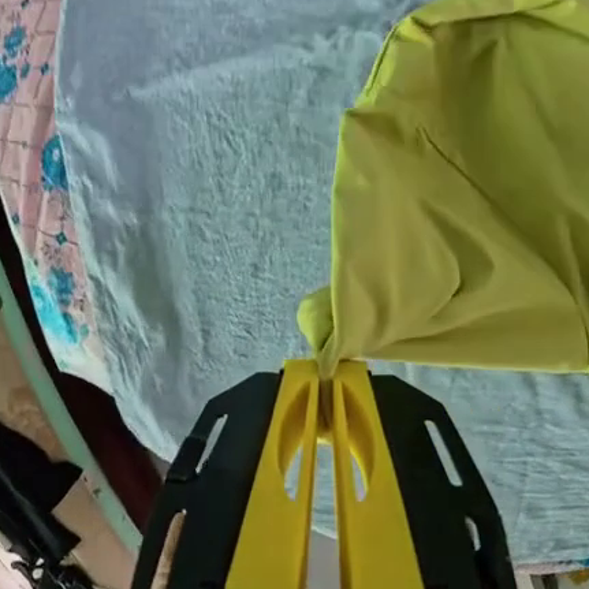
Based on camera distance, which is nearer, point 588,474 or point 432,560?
point 432,560

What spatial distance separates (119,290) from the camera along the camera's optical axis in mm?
388

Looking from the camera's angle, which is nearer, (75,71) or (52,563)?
(75,71)

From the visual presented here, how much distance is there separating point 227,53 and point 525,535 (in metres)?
0.608

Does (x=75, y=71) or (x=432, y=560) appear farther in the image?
(x=75, y=71)

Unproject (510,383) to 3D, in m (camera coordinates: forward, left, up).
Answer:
(0.324, -0.206, -0.078)

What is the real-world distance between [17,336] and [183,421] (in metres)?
1.104

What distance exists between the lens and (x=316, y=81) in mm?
315

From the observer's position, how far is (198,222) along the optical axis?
36.5cm

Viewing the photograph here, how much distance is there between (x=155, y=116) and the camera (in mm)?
351

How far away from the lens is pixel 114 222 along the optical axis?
37.3 cm

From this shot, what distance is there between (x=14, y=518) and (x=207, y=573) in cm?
162.1

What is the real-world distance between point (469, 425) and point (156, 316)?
0.338m

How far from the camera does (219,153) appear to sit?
0.347 meters

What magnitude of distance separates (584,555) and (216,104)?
0.669 metres

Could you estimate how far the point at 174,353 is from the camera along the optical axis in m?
0.394

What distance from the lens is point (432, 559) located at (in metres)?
0.057

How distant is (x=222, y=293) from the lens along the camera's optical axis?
0.375 meters

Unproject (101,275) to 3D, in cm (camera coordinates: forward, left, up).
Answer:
(38.8, 20.4, 2.6)

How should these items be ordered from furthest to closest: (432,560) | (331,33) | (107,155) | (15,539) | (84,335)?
(15,539) > (84,335) > (107,155) > (331,33) > (432,560)

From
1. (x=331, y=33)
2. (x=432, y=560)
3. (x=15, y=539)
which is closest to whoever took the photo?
(x=432, y=560)

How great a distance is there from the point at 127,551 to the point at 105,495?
275mm

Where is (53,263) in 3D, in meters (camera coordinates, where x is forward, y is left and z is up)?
(0.421, 0.288, 0.048)
